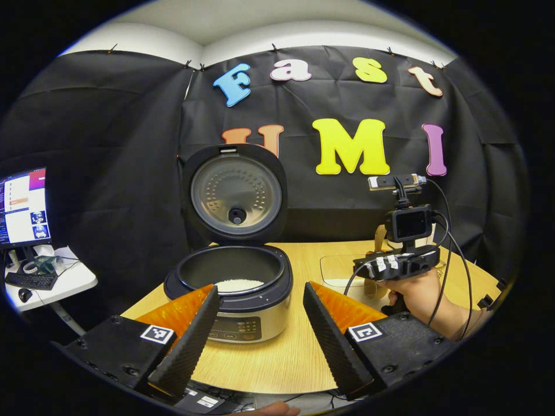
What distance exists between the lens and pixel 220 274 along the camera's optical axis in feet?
1.183

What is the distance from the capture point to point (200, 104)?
0.846m

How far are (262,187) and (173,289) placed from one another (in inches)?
10.68

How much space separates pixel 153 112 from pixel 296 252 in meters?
1.074

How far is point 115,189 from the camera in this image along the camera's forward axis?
1.947 ft

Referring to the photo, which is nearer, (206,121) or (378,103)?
(378,103)

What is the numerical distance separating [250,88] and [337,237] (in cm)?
100.3

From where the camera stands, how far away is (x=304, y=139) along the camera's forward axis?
2.529ft

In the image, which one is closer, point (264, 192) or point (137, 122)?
point (264, 192)

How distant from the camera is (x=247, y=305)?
196 millimetres

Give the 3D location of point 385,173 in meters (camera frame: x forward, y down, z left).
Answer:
(0.690, -0.170, -0.474)

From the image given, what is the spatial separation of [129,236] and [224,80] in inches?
44.18

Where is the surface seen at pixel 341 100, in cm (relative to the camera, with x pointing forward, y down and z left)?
(68.4, -57.2, -31.4)

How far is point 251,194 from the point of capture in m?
0.378

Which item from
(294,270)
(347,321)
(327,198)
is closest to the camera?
(347,321)

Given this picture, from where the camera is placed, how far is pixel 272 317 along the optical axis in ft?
0.690

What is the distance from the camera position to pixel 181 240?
899 mm

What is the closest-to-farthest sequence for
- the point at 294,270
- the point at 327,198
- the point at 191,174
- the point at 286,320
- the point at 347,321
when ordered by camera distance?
the point at 347,321 < the point at 286,320 < the point at 191,174 < the point at 294,270 < the point at 327,198

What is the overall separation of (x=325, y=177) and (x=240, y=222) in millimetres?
517

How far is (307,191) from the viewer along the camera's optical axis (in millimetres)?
796

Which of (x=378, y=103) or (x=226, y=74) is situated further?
(x=226, y=74)

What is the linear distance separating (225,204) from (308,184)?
0.489 metres

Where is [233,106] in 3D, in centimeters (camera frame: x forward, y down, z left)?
(83.7, -63.5, 22.6)
